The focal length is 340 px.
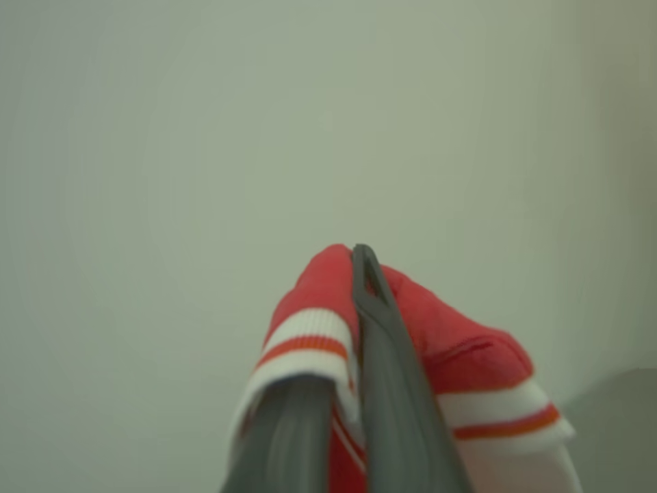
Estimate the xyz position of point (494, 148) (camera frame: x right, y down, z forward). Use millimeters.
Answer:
(303, -178, 606)

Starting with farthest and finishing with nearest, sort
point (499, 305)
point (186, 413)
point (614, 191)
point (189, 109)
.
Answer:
point (614, 191), point (499, 305), point (186, 413), point (189, 109)

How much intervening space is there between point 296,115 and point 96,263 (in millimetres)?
306

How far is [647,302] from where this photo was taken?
79.1 centimetres

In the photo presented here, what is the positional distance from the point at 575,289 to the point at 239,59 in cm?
75.9

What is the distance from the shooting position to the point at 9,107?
0.348 m

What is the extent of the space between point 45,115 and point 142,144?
98 millimetres

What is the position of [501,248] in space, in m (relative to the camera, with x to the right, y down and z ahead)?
(0.323, 0.004, 0.622)

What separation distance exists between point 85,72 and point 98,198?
0.137 metres

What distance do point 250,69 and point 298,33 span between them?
84 millimetres

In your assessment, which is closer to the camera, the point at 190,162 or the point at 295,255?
the point at 190,162

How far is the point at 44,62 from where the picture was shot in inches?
13.90

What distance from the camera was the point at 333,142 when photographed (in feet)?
1.537

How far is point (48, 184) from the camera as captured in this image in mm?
367

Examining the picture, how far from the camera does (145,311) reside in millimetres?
434

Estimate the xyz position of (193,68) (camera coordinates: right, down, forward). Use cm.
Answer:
(-15.7, -20.8, 39.2)

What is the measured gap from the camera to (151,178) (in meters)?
0.400

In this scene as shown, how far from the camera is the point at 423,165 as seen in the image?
1.788 ft

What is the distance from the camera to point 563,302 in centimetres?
68.2

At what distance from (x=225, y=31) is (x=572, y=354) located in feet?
2.802

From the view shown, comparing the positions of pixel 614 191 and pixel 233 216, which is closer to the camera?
pixel 233 216

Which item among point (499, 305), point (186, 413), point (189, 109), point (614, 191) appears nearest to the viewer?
point (189, 109)
